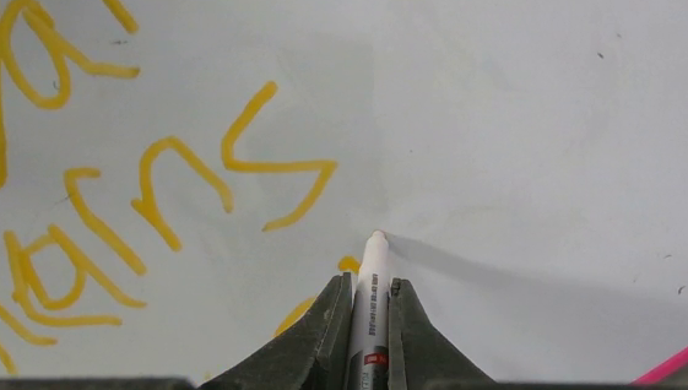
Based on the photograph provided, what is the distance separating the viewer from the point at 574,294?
0.19m

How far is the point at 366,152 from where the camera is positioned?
177 mm

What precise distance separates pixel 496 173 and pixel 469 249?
0.03 metres

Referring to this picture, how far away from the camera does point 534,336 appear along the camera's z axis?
199mm

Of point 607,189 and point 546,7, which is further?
point 607,189

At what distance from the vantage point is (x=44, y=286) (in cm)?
18.7

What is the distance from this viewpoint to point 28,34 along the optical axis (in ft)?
0.56

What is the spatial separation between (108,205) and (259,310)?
0.06 meters

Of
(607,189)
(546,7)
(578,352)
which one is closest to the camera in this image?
(546,7)

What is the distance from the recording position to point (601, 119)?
17.1 cm

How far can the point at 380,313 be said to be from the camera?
0.12m

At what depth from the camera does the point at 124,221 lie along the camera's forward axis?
182mm

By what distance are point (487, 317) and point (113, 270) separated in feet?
0.44

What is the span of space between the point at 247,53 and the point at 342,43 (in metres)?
0.03

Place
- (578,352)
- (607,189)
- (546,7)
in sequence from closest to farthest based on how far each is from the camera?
(546,7), (607,189), (578,352)

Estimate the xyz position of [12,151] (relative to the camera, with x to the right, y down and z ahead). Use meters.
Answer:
(-0.104, -0.013, 0.178)

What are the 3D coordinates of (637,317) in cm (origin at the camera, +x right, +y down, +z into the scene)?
(11.5, 4.8, 19.7)

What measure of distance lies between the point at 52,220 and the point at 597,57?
0.18 meters

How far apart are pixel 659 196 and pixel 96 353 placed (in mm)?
207

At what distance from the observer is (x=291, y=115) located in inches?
6.74

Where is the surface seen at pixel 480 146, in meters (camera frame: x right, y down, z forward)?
(0.046, -0.016, 0.177)

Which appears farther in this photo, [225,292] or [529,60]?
[225,292]

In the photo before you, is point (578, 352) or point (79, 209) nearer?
point (79, 209)
